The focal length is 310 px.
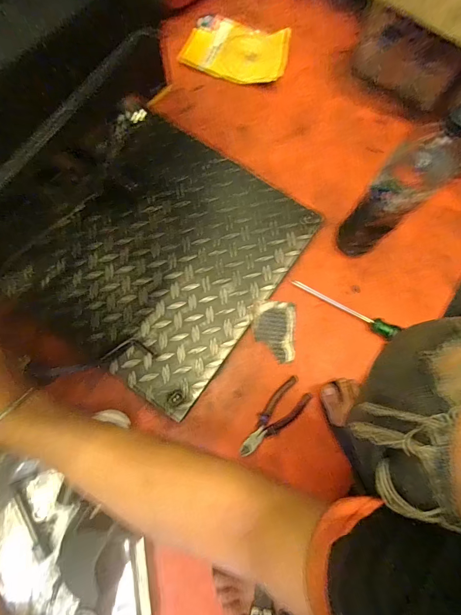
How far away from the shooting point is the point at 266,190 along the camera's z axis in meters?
0.673

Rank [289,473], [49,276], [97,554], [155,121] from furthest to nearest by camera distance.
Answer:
[155,121]
[49,276]
[289,473]
[97,554]

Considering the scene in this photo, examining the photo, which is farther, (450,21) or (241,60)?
(241,60)

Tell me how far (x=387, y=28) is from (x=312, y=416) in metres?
0.850

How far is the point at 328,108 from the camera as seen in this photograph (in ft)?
2.441

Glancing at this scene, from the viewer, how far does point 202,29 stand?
0.802 m

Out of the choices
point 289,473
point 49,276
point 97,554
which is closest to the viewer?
point 97,554

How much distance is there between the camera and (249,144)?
0.715 metres

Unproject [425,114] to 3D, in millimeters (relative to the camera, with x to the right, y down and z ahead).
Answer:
(469, -465, 754)

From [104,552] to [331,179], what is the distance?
793 mm

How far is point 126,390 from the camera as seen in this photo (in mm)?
557

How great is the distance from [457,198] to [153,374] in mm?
721

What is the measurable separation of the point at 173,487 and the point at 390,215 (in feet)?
1.579

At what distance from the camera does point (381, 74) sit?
29.89 inches

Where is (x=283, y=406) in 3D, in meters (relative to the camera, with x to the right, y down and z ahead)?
(0.093, 0.175, 0.556)

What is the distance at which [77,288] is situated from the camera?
1.994 ft

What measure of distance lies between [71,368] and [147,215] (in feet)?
1.095

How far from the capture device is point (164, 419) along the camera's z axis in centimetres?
55.1

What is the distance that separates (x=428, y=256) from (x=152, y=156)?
627 millimetres

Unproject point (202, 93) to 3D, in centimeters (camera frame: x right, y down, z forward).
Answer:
(-6.6, -51.3, 75.1)

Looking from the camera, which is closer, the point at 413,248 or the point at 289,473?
the point at 289,473

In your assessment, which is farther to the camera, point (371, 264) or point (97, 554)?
point (371, 264)

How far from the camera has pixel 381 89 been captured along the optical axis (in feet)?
2.564
